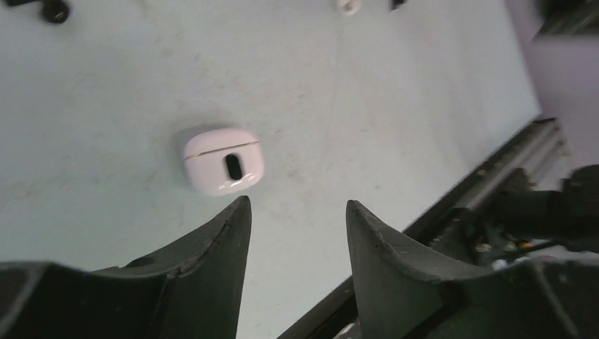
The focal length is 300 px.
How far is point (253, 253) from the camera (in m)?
0.230
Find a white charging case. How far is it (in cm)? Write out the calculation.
Position in the image: (223, 153)
Endpoints: (187, 171), (261, 151)
Apparent size = sqrt((261 - 187)**2 + (171 - 151)**2) = 77 px
True size ~ 5.2 cm
Depth = focal length * true size / apparent size = 300 * 5.2 / 77 = 20.3 cm
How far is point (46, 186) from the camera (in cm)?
17.0
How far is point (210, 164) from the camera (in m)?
0.199
